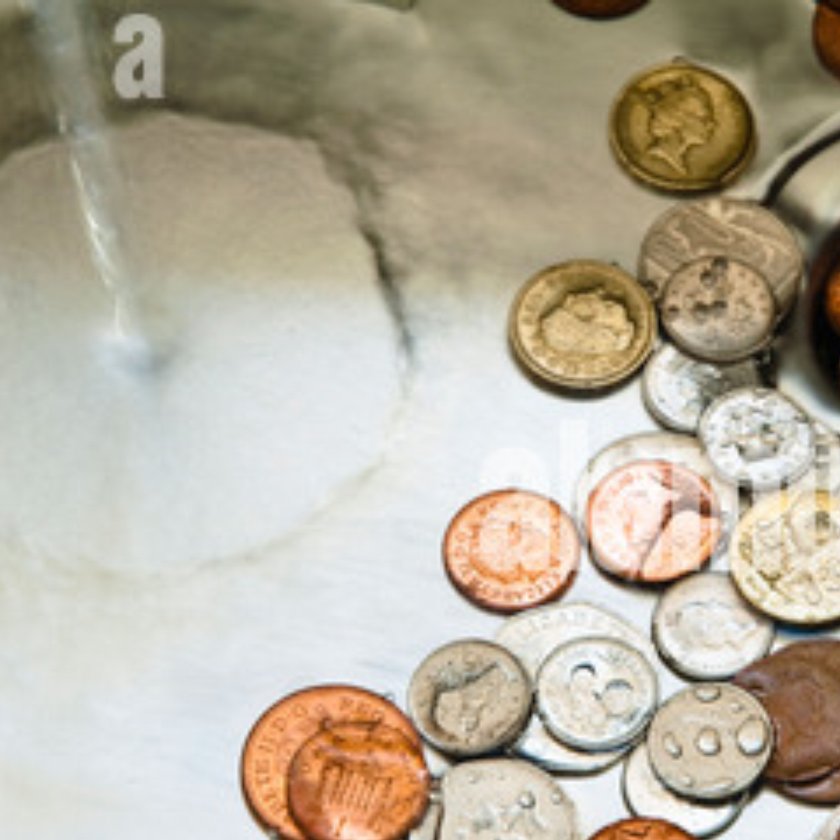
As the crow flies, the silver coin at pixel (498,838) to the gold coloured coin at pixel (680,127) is 119mm.
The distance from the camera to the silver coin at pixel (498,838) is 409mm.
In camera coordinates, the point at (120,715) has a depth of 420mm.
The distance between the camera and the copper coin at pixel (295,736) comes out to 415mm.
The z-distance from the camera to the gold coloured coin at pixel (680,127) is 456mm.
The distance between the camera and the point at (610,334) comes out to 442mm.
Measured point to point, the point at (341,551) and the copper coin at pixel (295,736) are 33mm apart.
